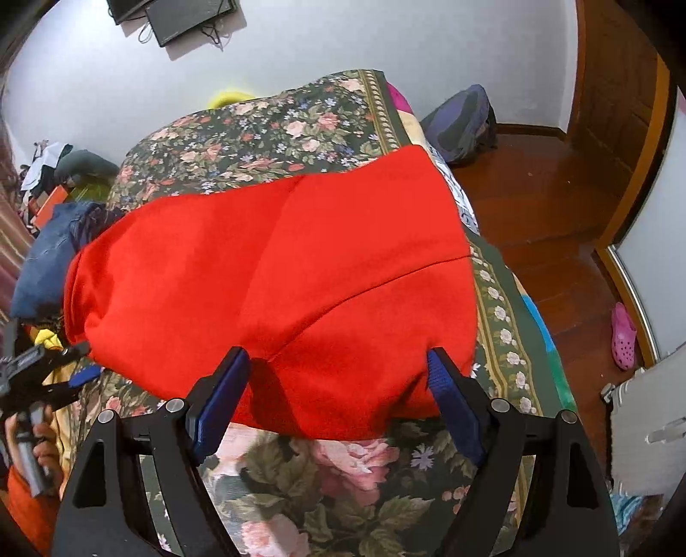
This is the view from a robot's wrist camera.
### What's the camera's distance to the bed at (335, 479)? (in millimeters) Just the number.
109

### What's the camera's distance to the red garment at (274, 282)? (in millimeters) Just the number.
157

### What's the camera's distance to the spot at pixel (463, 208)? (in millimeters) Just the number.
453

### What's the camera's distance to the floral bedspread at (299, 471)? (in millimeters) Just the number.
111

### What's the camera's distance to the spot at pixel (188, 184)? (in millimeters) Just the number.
359

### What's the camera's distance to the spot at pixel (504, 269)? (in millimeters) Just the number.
204

